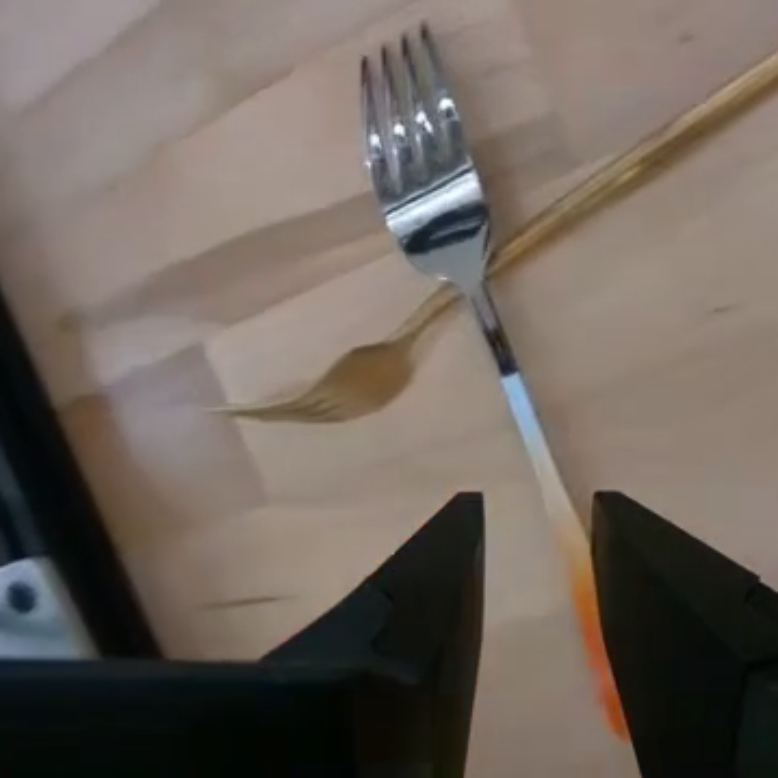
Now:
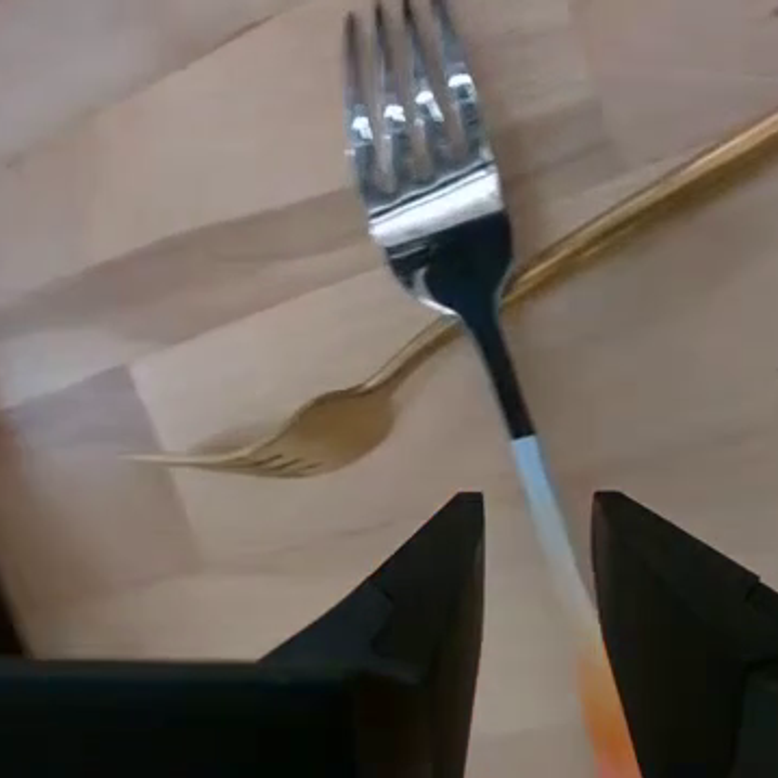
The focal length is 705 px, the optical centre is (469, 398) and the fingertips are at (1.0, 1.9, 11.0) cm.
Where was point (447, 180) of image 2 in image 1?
[440, 183]
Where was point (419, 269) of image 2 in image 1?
[424, 252]
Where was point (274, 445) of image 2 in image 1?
[317, 391]
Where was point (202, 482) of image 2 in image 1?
[263, 431]
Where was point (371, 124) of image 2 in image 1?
[382, 141]
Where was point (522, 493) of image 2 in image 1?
[513, 421]
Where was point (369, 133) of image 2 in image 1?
[381, 148]
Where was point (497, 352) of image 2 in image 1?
[487, 310]
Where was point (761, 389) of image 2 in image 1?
[690, 328]
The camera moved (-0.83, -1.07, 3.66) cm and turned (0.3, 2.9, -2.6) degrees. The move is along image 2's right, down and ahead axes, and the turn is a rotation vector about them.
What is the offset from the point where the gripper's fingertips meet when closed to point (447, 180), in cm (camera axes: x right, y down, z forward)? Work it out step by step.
Match in image 1: (440, 183)
Lens distortion: small
With the camera's turn undone = (440, 183) rotated by (-0.3, -2.9, 2.6) degrees = (414, 184)
Disparity in x = 414 - 447 = -33 px
Pixels from centre = 414 - 469 = -55 px
Depth = (focal length × move right - pixels from centre × move ahead) / disparity = (705 × (-0.83) - (-55) × 3.66) / (-33) = (-585.15 - (-201.3)) / (-33) = -383.85 / (-33) = 11.6 cm
Right of the camera = (x - centre x) × depth / focal length = (447 - 469) × 11.6 / 705 = -0.4 cm
Down from the camera = (y - centre y) × depth / focal length = (180 - 398) × 11.6 / 705 = -3.6 cm
Offset = (right, down, depth) - fingertips = (-0.4, -3.6, 11.6) - (1.0, 1.9, 11.0) = (-1.4, -5.5, 0.6) cm
Would closing now pinch that exact spot? no
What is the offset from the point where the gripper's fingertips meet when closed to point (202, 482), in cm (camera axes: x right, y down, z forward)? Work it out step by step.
Match in image 1: (263, 431)
Lens distortion: small
With the camera's turn undone = (263, 431) rotated by (-0.3, -2.9, 2.6) degrees = (222, 425)
Disparity in y = 425 - 482 = -57 px
Pixels from centre = 425 - 398 = 27 px
Depth = (focal length × move down - pixels from centre × move ahead) / disparity = (705 × (-1.07) - 27 × 3.66) / (-57) = (-754.35 - 98.82) / (-57) = -853.17 / (-57) = 15.0 cm
Right of the camera = (x - centre x) × depth / focal length = (202 - 469) × 15.0 / 705 = -5.7 cm
Down from the camera = (y - centre y) × depth / focal length = (482 - 398) × 15.0 / 705 = 1.8 cm
Offset = (right, down, depth) - fingertips = (-5.7, 1.8, 15.0) - (1.0, 1.9, 11.0) = (-6.7, -0.1, 4.0) cm
Would closing now pinch that exact spot? no
